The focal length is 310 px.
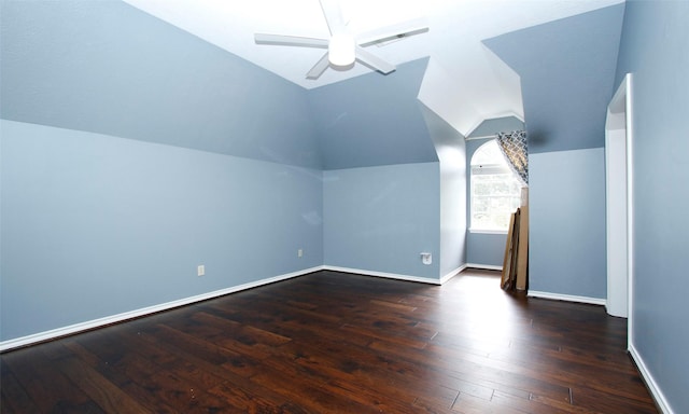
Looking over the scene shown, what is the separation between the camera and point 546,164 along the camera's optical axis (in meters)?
3.83

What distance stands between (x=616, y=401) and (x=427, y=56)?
307cm

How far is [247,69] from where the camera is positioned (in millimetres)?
3318

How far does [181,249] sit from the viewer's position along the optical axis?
360 centimetres

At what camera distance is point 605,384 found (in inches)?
76.9

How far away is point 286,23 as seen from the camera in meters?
2.57

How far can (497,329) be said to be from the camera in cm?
287

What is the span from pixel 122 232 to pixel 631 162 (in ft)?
14.4

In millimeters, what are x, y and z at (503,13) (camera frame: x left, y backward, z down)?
(-1265, -2482, -1540)

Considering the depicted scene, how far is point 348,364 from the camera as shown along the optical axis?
2221 millimetres

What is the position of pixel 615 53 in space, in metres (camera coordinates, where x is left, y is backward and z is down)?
(-2.31, -2.66, -1.31)

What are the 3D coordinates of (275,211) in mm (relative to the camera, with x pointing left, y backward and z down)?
(1067, -4789, 74)

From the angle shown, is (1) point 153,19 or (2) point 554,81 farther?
(2) point 554,81

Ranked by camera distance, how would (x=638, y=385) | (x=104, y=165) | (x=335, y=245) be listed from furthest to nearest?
(x=335, y=245) > (x=104, y=165) > (x=638, y=385)

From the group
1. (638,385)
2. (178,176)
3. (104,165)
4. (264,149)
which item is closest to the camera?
(638,385)

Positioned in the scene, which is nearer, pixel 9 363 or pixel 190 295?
pixel 9 363

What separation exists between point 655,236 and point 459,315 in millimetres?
1848

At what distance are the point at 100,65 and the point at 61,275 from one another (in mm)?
1831

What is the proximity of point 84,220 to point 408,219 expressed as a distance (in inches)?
155

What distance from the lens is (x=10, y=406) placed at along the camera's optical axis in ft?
5.74

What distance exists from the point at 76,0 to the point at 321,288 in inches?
146

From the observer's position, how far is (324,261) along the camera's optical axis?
5.73 meters

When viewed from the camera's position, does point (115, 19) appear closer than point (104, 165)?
Yes
